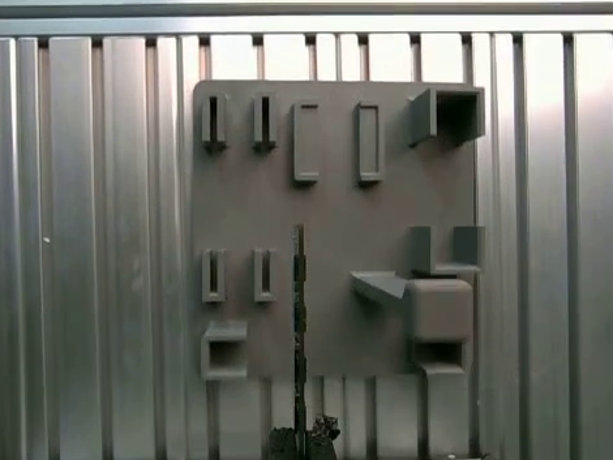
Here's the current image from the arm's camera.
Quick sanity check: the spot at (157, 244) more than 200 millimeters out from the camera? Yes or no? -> Yes
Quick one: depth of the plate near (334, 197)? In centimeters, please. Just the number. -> 38.1
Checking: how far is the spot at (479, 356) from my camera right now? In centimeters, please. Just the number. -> 40.1
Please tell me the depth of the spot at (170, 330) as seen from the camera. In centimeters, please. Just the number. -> 37.4
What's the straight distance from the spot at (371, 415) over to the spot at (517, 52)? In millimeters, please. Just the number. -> 298
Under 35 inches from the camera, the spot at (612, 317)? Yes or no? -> Yes
